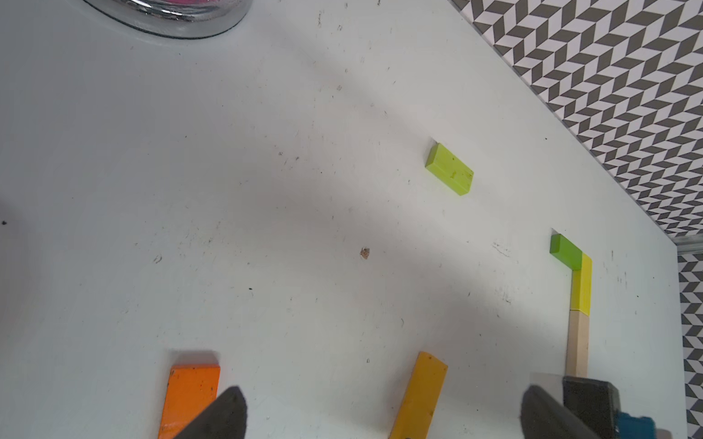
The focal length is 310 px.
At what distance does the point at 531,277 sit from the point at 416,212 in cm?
20.9

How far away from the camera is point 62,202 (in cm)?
20.5

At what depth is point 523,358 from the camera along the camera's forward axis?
0.377 m

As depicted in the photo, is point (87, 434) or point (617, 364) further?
point (617, 364)

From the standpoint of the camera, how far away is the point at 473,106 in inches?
16.79

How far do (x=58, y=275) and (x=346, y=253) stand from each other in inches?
7.83

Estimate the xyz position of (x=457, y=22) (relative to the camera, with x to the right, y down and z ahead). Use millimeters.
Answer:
(158, -274, 446)

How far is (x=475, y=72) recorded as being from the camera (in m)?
0.445

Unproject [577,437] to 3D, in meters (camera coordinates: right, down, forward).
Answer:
(0.051, 0.046, 0.066)

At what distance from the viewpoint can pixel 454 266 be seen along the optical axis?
35.1cm

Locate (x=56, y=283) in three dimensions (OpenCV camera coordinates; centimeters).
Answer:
(-18.0, 3.6, 19.6)

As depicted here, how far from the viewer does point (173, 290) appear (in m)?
0.222

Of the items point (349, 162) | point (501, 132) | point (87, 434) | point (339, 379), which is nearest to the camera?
point (87, 434)

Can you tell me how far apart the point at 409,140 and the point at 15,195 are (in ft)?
1.064

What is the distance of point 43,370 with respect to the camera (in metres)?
0.187

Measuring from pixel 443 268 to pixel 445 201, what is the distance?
76 mm

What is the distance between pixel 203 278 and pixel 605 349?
1.930ft

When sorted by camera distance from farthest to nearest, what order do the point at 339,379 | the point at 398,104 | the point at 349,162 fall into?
the point at 398,104, the point at 349,162, the point at 339,379

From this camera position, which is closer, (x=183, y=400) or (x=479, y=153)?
(x=183, y=400)

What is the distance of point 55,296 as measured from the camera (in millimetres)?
195

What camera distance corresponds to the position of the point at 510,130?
0.458 meters

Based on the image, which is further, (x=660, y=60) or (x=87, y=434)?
(x=660, y=60)

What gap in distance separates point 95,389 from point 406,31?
440 millimetres
